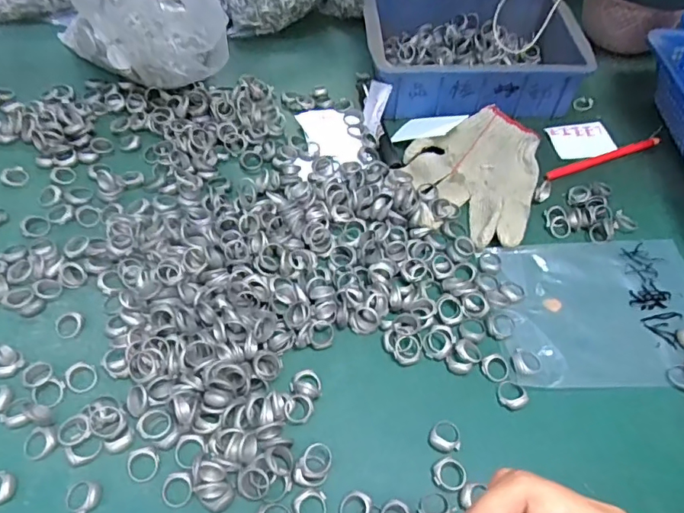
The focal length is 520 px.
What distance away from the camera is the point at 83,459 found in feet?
1.199

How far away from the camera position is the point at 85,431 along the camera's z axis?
14.77 inches

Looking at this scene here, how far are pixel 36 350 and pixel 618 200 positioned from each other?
0.556m

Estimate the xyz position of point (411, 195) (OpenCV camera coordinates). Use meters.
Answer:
(0.068, -0.059, 0.502)

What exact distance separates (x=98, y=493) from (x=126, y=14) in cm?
50.7

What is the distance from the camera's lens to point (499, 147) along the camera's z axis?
57.7cm

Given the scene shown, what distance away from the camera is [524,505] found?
20.3 centimetres

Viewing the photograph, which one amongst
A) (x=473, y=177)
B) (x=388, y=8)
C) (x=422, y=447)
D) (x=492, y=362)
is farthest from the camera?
(x=388, y=8)

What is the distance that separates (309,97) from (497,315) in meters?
0.352

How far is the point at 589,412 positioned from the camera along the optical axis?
1.290 feet

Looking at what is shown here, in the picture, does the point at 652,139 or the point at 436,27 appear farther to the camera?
the point at 436,27

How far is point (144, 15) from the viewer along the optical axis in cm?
60.3

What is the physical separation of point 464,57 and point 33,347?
0.566 metres

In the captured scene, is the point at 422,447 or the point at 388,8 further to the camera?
the point at 388,8

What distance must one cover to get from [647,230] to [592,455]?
249mm

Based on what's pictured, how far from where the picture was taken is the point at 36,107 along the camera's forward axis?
0.589 m

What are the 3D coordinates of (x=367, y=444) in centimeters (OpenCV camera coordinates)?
(1.9, 13.9, 38.0)

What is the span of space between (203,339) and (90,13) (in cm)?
42.7

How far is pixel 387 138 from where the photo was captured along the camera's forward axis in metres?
0.579

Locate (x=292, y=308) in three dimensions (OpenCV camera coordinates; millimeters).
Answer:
(-41, 44, 436)

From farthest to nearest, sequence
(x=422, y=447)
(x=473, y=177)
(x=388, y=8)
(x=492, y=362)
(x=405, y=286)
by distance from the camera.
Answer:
(x=388, y=8) → (x=473, y=177) → (x=405, y=286) → (x=492, y=362) → (x=422, y=447)

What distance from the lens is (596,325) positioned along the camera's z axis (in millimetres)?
445
